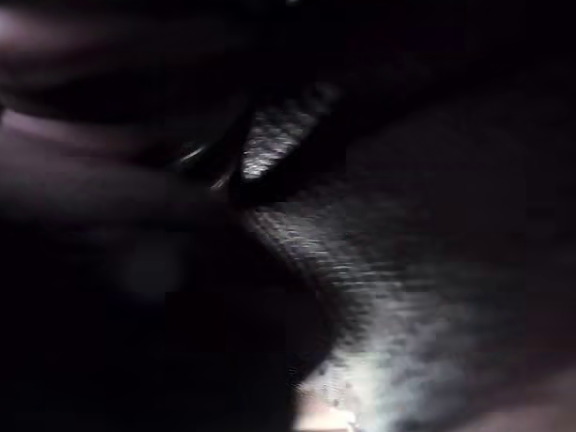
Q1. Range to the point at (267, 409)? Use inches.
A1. 1.9 in

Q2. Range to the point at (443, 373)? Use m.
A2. 0.078 m

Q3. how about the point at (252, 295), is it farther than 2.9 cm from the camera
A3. yes

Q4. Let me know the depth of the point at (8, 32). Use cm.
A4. 4.3 cm

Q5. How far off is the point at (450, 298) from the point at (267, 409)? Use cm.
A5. 4.7 cm

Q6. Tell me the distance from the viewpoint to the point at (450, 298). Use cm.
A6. 6.9 cm

